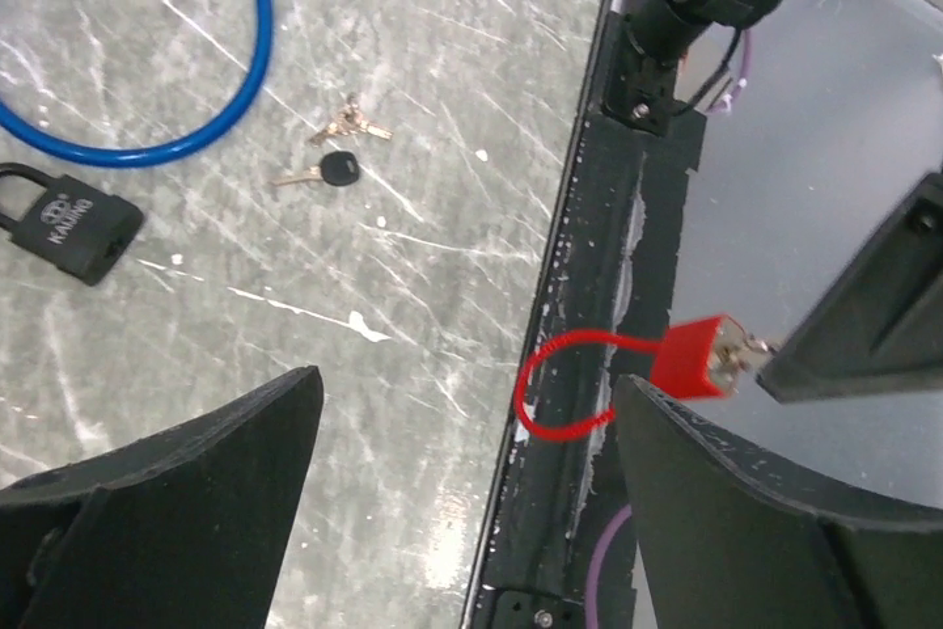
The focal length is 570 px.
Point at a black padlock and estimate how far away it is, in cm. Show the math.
Position in the image: (77, 228)
Edge pixels: (30, 251), (71, 177)
Span in the image = sqrt((71 - 30)^2 + (251 - 177)^2) = 85 px
Real span: about 5.2 cm
Distance = focal length * real span / span in the image = 570 * 5.2 / 85 = 34.9 cm
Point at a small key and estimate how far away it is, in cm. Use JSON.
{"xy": [335, 171], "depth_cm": 42.4}
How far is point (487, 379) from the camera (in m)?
0.435
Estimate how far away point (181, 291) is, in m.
0.376
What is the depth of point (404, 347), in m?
0.418
